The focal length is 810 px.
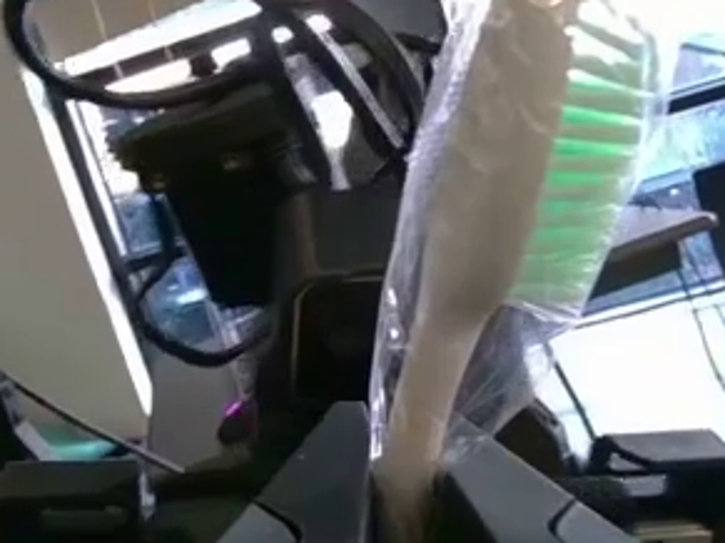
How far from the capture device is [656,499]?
208 mm

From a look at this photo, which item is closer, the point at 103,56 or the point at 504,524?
the point at 504,524

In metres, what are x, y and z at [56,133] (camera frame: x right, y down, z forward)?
(-1.345, -0.607, 3.484)

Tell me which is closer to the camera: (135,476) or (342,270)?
(135,476)

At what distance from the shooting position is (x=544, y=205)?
0.083m

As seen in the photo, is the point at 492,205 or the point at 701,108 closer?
the point at 492,205

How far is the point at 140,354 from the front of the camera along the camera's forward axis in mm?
3656

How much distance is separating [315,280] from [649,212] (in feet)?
3.415

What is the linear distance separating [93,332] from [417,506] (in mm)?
3675

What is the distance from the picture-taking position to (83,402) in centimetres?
360.1

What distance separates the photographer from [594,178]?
0.085m

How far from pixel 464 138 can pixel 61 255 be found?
3644 millimetres

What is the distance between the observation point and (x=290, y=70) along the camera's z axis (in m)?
0.240

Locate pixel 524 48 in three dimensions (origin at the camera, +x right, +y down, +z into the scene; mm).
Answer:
(16, -22, 80)

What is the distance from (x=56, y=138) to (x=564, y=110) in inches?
145.62

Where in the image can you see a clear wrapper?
(519, 140)

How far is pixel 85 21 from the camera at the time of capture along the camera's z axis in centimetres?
336.9

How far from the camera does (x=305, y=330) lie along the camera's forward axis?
213 mm
